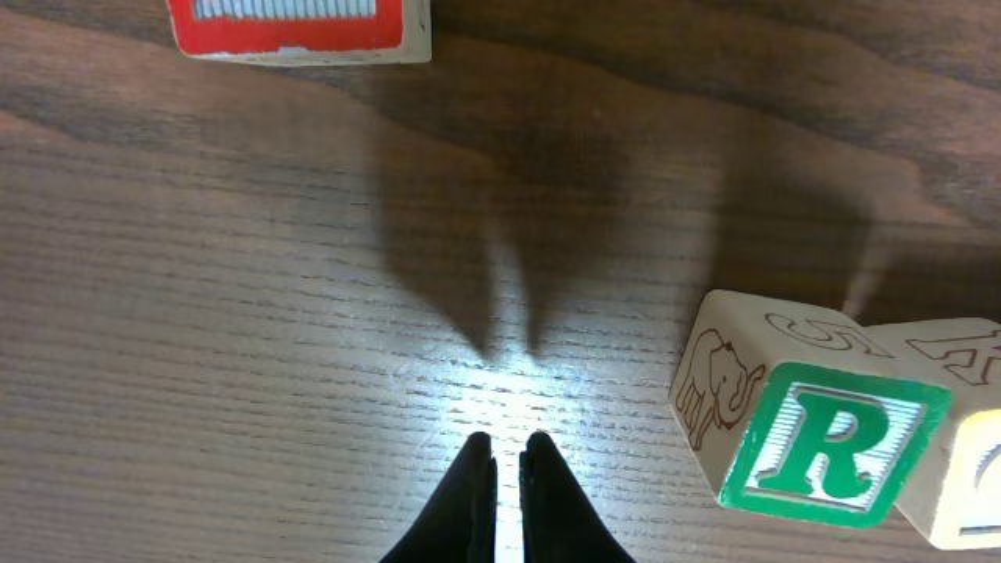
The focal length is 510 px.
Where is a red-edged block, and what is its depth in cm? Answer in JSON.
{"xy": [258, 32], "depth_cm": 6.1}
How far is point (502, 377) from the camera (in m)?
0.113
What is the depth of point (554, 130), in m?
0.094
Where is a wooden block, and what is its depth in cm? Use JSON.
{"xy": [807, 423], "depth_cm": 8.1}
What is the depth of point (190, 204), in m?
0.100
